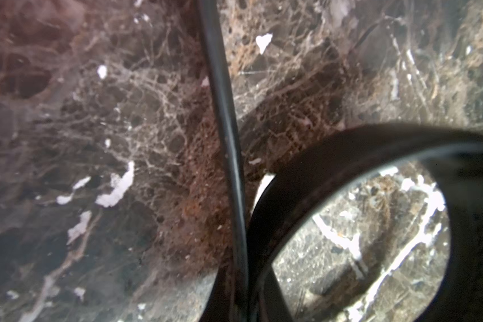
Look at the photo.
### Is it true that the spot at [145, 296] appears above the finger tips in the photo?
No.

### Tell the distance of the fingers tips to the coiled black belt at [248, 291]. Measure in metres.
It's 0.024 metres.

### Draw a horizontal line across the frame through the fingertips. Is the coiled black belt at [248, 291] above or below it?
In the frame, the coiled black belt at [248, 291] is below the fingertips.

